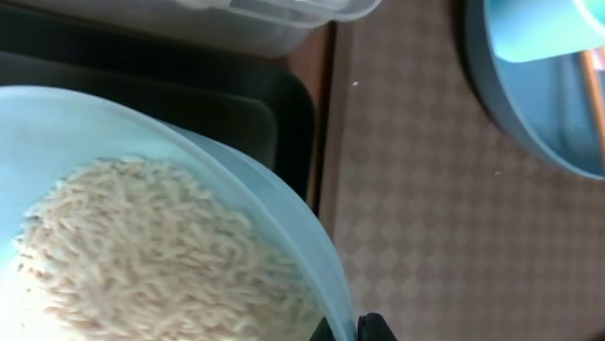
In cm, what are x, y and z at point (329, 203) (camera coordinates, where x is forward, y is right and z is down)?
(25.0, 1.6, 1.9)

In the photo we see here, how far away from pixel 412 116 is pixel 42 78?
20.0cm

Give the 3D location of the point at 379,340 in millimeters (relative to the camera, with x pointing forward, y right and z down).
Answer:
(77, 14, 32)

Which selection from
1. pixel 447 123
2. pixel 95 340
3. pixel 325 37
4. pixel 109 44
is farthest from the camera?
pixel 447 123

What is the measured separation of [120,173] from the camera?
0.130m

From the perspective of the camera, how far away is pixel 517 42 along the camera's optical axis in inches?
10.06

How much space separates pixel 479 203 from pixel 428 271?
60 mm

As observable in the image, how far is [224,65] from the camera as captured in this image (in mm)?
228

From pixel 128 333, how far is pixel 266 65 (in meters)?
0.150

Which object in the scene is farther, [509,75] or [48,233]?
[509,75]

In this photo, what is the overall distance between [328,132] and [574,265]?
21.8 centimetres

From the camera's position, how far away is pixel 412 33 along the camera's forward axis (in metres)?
0.270

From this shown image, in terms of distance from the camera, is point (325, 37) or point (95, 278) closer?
point (95, 278)

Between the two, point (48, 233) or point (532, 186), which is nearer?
point (48, 233)

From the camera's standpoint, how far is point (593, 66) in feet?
0.870

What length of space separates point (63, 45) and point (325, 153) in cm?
14.0

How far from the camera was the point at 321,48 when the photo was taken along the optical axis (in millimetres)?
254

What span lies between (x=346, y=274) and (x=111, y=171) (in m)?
0.158

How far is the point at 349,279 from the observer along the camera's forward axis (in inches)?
9.91

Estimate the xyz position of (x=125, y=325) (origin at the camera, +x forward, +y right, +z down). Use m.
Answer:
(0.129, -0.051, 0.046)

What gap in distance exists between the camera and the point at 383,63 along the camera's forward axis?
0.264m

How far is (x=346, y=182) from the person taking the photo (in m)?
0.254

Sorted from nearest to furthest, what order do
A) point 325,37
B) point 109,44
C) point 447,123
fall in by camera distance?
point 109,44
point 325,37
point 447,123
